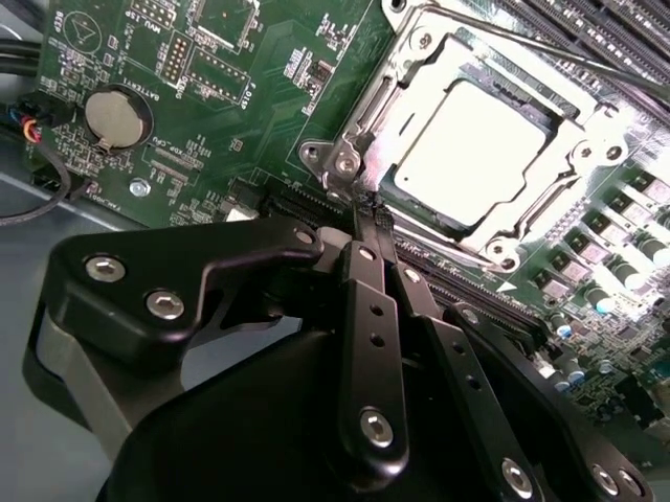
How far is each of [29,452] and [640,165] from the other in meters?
0.353

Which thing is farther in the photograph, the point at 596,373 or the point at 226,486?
the point at 596,373

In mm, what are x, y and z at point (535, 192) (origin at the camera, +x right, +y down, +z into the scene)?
(74, -21, 152)

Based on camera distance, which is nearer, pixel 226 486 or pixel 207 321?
pixel 226 486

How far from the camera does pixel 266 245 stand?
100mm

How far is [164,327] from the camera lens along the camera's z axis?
2.63 inches

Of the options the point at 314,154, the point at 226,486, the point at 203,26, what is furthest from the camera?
the point at 314,154

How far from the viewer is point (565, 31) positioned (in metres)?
0.128

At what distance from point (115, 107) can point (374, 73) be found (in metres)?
0.089

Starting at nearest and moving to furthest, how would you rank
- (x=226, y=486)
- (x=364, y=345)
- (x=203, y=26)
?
(x=226, y=486), (x=364, y=345), (x=203, y=26)

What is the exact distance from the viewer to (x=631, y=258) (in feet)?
0.563

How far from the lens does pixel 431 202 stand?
15.3 centimetres

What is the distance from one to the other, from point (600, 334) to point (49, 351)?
0.706ft

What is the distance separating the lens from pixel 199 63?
0.139 meters

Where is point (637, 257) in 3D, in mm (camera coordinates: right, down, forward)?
(127, 4, 171)

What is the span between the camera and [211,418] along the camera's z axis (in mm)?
62

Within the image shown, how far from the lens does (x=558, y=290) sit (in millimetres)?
173

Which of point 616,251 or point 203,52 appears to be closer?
point 203,52

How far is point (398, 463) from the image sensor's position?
0.060 m

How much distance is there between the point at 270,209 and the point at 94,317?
0.090m

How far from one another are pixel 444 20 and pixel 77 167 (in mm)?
143

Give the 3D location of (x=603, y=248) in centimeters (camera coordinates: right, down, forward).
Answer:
(10.8, 0.0, 16.4)

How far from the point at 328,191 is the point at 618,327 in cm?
15.1
